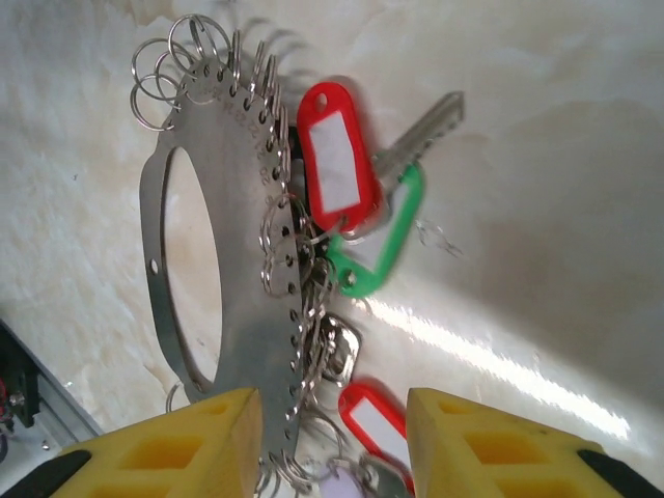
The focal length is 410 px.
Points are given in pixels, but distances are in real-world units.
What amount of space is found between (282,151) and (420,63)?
5.0 cm

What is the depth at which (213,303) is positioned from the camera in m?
0.189

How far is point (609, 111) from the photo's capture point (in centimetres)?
9.1

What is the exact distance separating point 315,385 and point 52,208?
23.8 cm

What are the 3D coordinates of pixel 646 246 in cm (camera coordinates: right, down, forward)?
(7.1, -0.2, 9.2)

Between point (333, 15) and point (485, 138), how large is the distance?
6.3 centimetres

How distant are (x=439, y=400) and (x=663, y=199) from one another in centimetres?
6.6

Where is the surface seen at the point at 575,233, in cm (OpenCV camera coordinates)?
(6.0, -0.5, 9.9)

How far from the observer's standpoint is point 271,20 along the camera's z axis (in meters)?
0.141

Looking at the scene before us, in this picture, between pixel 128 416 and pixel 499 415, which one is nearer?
pixel 499 415

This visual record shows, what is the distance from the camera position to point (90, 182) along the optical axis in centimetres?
23.7

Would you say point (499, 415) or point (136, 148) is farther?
point (136, 148)

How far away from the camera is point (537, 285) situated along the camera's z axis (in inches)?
4.20

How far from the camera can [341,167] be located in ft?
0.420

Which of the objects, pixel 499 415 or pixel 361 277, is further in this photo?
pixel 361 277

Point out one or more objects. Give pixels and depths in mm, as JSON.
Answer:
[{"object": "red tag", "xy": [337, 156], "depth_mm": 129}, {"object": "green tag", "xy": [380, 243], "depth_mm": 130}]

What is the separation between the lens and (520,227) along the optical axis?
0.350ft

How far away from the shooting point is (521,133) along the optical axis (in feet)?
0.336
